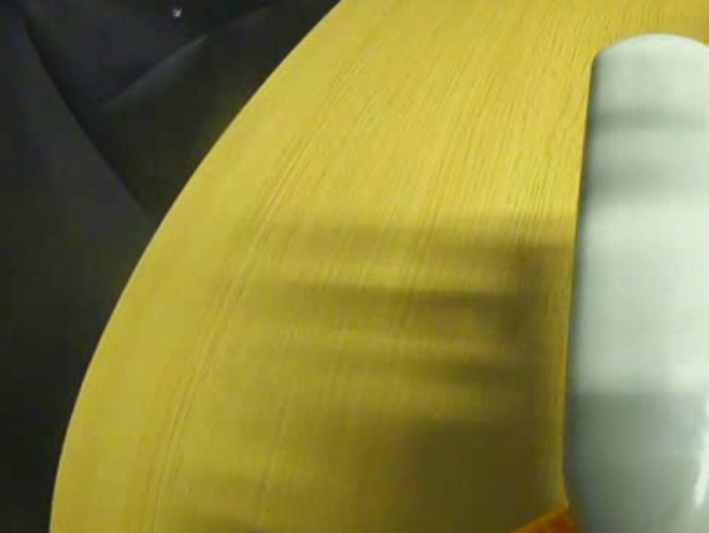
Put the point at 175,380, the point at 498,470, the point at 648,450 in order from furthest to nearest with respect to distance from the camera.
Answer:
the point at 175,380
the point at 498,470
the point at 648,450

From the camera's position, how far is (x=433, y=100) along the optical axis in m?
0.40

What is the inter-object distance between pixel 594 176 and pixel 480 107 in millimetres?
282

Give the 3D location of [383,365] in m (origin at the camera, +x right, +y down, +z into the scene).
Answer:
(0.012, 0.054, 0.283)

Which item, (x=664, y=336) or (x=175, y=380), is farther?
(x=175, y=380)

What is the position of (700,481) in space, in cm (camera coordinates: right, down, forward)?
(5.9, 4.7, 8.5)

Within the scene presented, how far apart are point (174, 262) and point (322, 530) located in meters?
0.21

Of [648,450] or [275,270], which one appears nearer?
[648,450]

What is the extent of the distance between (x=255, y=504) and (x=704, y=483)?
23.1 centimetres

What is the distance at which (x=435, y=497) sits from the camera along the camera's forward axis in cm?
23.5

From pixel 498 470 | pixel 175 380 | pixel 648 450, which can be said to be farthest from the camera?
pixel 175 380

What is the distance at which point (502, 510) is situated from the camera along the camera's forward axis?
8.67 inches

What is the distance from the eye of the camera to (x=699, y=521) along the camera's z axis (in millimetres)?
84

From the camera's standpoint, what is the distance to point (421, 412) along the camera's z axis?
10.28 inches

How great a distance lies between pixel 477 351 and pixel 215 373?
150mm

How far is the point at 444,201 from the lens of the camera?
1.094 feet

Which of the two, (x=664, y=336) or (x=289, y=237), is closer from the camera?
(x=664, y=336)

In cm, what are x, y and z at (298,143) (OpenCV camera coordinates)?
(-4.5, -9.7, 41.5)

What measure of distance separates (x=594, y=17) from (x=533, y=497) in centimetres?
42.1

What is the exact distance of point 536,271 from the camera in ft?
0.93

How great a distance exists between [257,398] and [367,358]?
0.218 feet

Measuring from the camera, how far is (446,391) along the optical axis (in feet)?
0.86

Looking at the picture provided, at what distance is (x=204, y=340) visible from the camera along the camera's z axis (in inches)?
13.18
